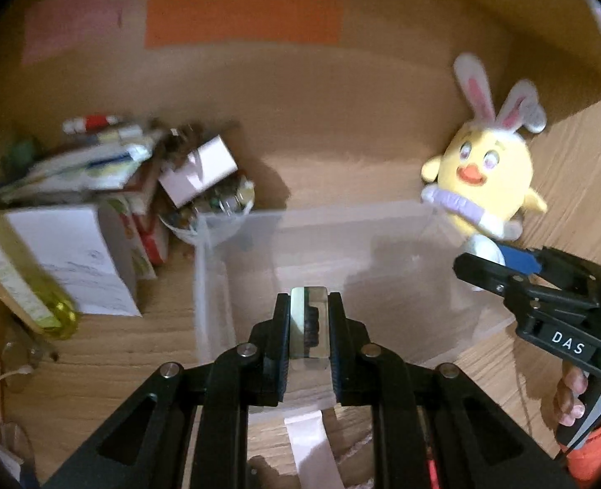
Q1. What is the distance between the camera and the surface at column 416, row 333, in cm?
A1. The surface at column 416, row 333 sits about 23.2cm away.

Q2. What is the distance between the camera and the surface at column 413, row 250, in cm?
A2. The surface at column 413, row 250 sits about 30.8cm away.

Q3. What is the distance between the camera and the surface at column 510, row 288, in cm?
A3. The surface at column 510, row 288 sits about 10.8cm away.

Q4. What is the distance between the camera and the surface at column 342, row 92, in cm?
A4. The surface at column 342, row 92 sits about 26.6cm away.

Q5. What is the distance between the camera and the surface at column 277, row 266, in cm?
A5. The surface at column 277, row 266 sits about 27.0cm away.

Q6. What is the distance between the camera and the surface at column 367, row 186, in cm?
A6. The surface at column 367, row 186 sits about 38.3cm away.

